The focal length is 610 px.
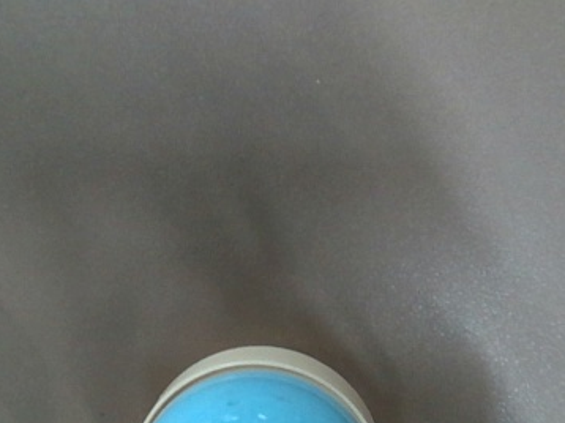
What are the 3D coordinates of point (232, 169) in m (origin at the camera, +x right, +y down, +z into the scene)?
(-0.012, -0.010, 0.153)

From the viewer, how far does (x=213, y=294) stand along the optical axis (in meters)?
0.154

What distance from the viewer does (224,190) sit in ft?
0.503

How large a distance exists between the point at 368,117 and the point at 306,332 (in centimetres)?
5.6

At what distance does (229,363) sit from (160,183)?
0.048 metres

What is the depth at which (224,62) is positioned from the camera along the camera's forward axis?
15.2 centimetres

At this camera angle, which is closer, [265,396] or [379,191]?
[265,396]

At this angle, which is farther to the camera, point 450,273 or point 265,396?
point 450,273

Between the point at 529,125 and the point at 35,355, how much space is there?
138 mm

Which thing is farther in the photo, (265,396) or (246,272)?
(246,272)

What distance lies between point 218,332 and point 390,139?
0.065 meters

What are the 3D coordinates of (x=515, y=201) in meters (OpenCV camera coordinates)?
(0.057, -0.002, 0.149)

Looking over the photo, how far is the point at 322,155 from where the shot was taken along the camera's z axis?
0.498 ft

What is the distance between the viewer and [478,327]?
15.1 cm

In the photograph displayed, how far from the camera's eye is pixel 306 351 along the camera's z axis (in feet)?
0.504

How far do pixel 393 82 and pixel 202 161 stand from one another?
5.1cm

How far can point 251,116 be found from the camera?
0.500ft

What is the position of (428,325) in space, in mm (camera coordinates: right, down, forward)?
(37, 29, 151)

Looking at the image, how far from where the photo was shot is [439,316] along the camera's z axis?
15.1 centimetres

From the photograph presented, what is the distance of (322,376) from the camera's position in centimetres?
14.7

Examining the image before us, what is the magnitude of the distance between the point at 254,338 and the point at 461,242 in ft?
0.188
